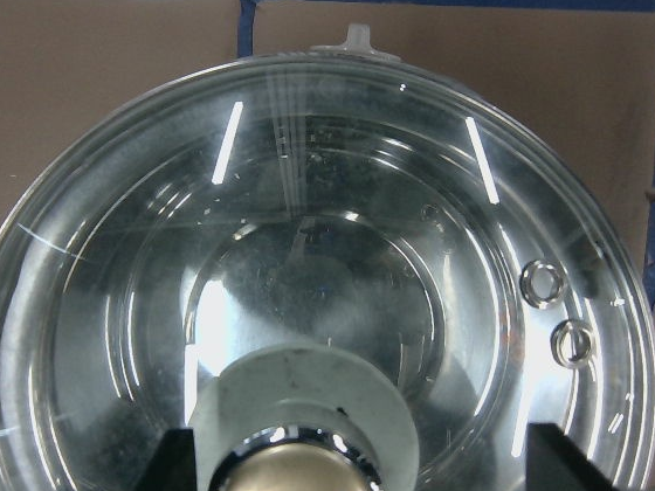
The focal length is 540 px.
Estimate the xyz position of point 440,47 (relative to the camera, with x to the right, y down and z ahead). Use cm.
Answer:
(6.3, -11.1, 30.5)

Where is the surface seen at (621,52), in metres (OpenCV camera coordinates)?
(0.164, -0.108, 0.305)

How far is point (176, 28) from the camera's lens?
30.3cm

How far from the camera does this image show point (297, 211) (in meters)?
0.272

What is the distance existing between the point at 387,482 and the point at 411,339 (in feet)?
0.461

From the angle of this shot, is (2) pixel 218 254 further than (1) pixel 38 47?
No

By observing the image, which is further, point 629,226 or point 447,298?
point 629,226

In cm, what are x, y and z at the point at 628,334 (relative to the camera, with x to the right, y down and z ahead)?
(10.3, 3.1, 18.9)

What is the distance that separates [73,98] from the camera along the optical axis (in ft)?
1.011

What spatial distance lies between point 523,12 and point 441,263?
0.495 ft

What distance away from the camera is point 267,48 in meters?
0.305

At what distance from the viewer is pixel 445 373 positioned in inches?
10.99

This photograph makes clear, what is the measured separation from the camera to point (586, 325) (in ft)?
0.653

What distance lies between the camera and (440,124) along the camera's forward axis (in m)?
0.186

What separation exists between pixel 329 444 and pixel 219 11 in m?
0.255

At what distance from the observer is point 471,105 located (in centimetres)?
18.0

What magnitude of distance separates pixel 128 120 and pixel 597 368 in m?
0.187

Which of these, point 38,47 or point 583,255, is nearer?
point 583,255

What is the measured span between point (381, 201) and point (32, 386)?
0.169 metres

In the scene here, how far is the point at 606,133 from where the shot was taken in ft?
1.019

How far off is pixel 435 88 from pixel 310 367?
99mm

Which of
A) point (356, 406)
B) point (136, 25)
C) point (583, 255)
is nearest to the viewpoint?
point (356, 406)

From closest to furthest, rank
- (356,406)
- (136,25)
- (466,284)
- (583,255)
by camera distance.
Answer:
(356,406), (583,255), (466,284), (136,25)
